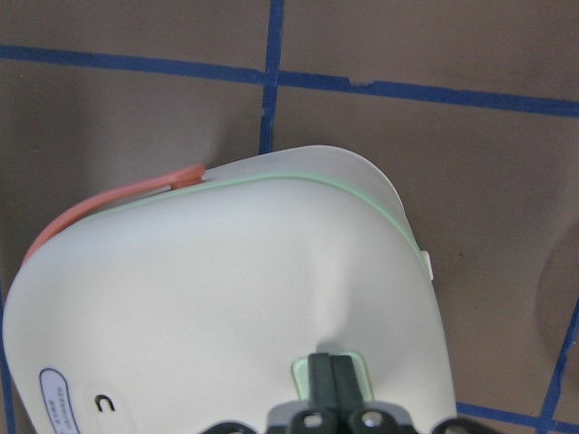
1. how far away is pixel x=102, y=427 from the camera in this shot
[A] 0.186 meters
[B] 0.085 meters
[A]
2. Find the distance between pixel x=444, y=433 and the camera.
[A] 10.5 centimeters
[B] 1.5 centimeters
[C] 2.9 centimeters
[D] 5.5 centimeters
[A]
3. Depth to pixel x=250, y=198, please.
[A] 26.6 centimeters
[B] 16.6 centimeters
[B]
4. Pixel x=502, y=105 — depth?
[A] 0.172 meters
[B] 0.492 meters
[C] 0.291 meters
[C]
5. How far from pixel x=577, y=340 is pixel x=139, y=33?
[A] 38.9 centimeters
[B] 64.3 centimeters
[A]
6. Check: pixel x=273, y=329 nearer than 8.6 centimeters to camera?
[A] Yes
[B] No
[B]
